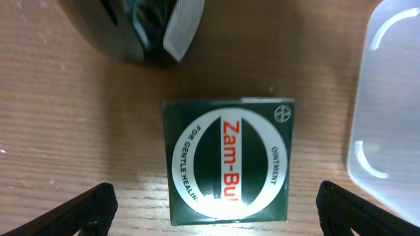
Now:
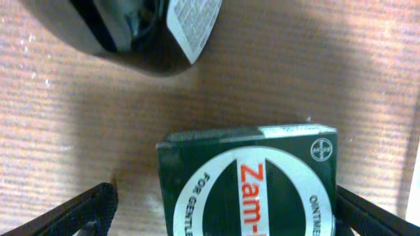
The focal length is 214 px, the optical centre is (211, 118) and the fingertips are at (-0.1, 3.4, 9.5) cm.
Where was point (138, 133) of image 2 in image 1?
[139, 105]
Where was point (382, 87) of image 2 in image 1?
[328, 62]
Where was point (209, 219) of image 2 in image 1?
[198, 159]
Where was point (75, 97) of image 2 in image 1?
[87, 79]
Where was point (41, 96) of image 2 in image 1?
[59, 78]
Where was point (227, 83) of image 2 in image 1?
[208, 70]
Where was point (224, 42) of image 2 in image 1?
[203, 42]
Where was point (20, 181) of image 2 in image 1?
[46, 147]
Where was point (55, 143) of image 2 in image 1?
[72, 115]
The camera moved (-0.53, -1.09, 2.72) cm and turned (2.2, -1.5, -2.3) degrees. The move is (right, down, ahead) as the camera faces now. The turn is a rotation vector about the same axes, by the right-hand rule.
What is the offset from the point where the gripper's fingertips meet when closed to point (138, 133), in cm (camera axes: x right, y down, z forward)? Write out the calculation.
Match in image 1: (139, 105)
Lens distortion: small
With the camera's turn undone = (139, 105) rotated by (-2.2, 1.5, 2.3) degrees = (146, 111)
Parallax in y = 111 − 133 = -22 px
Pixels from centre = 111 − 118 = -7 px
Depth = (focal length × move down − pixels from centre × move ahead) / parallax = (214 × (-1.09) − (-7) × 2.72) / (-22) = (-233.26 − (-19.04)) / (-22) = -214.22 / (-22) = 9.7 cm
Right of the camera = (x − centre x) × depth / focal length = (138 − 211) × 9.7 / 214 = -3.3 cm
Down from the camera = (y − centre y) × depth / focal length = (133 − 118) × 9.7 / 214 = 0.7 cm
From the fingertips = (right, down, depth) − fingertips = (-3.3, 0.7, 9.7) − (-0.1, 3.4, 9.5) = (-3.2, -2.7, 0.2) cm
Between the fingers? no
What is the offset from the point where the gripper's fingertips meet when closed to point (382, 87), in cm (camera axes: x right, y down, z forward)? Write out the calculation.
Match in image 1: (328, 62)
Lens distortion: small
With the camera's turn undone = (328, 62) rotated by (-2.2, 1.5, 2.3) degrees = (336, 75)
Parallax in x = 336 − 382 = -46 px
Pixels from centre = 336 − 211 = 125 px
Depth = (focal length × move right − pixels from centre × move ahead) / parallax = (214 × (-0.53) − 125 × 2.72) / (-46) = (-113.42 − 340) / (-46) = -453.42 / (-46) = 9.9 cm
Right of the camera = (x − centre x) × depth / focal length = (382 − 211) × 9.9 / 214 = 7.9 cm
Down from the camera = (y − centre y) × depth / focal length = (87 − 118) × 9.9 / 214 = -1.4 cm
From the fingertips = (right, down, depth) − fingertips = (7.9, -1.4, 9.9) − (-0.1, 3.4, 9.5) = (8.0, -4.8, 0.4) cm
Between the fingers? no
